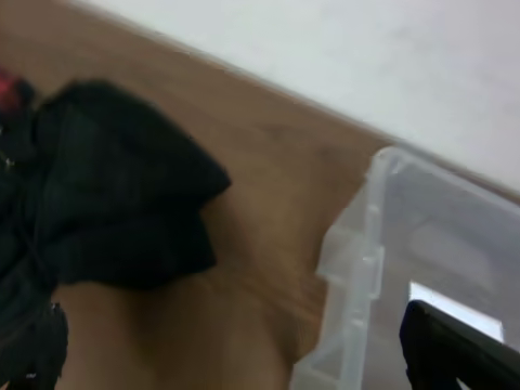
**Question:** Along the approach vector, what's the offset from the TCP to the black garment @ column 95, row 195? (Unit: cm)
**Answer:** 20.4 cm

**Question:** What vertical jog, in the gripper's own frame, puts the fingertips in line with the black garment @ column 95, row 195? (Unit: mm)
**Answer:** Down by 62 mm

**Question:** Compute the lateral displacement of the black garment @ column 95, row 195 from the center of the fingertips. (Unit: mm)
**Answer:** Left by 114 mm

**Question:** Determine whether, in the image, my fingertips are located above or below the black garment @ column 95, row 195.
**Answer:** Below

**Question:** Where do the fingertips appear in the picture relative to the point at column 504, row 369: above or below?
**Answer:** Above

